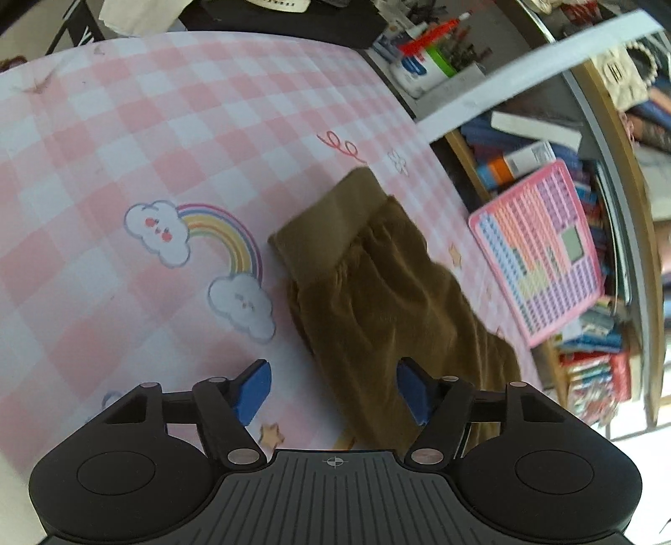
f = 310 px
measured depth of the pink chart ... 0.46 m
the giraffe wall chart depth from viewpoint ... Not visible
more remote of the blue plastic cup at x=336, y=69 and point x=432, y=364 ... No blue plastic cup in this image
sensor-to-point x=424, y=384 distance ... 0.11 m
farther target (point x=464, y=127, point x=146, y=362) ... Point x=464, y=127
pixel of the pink checked cloth ... x=126, y=138
